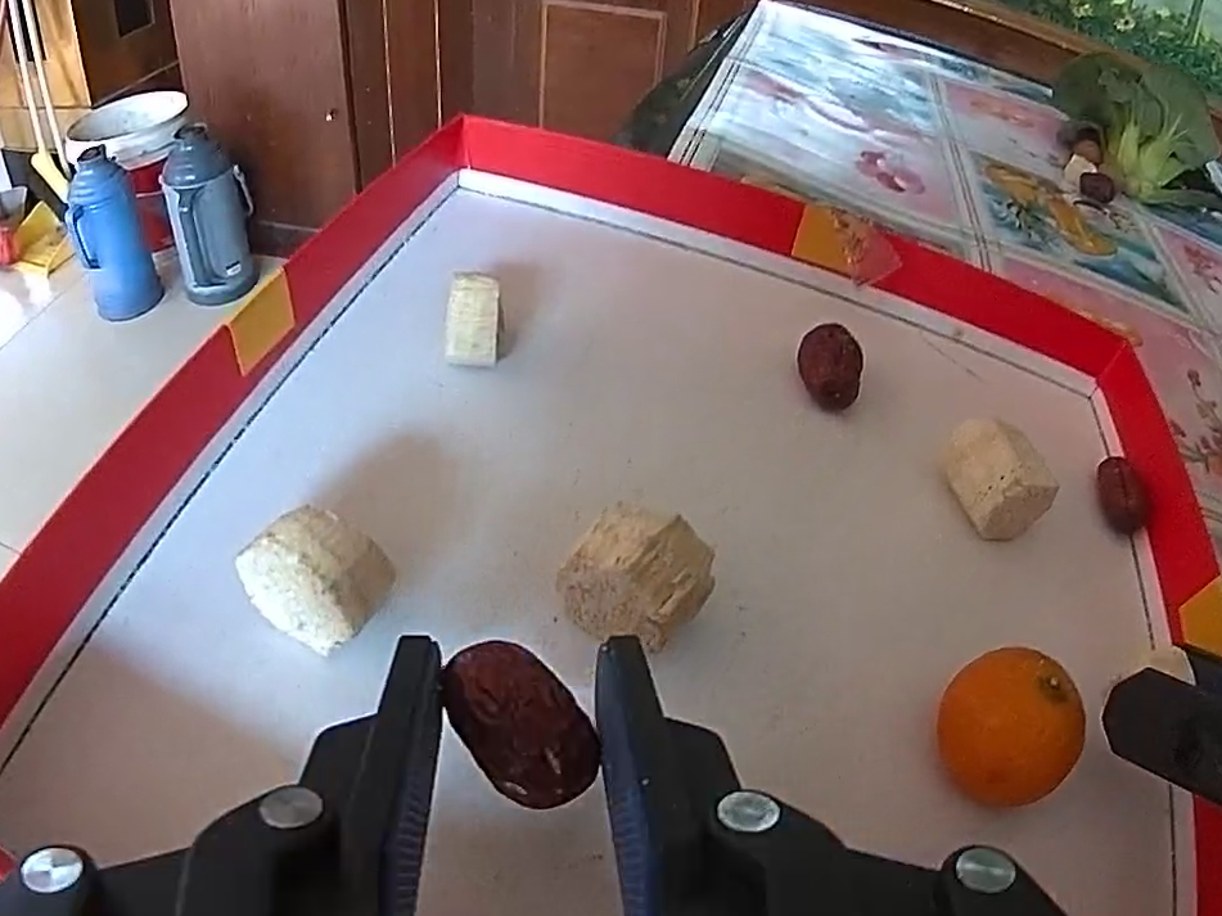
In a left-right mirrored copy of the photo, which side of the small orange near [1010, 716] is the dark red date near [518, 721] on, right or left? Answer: Right.
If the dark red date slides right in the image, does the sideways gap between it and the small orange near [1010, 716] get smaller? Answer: Yes.
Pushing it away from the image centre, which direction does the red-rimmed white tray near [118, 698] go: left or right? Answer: Left.
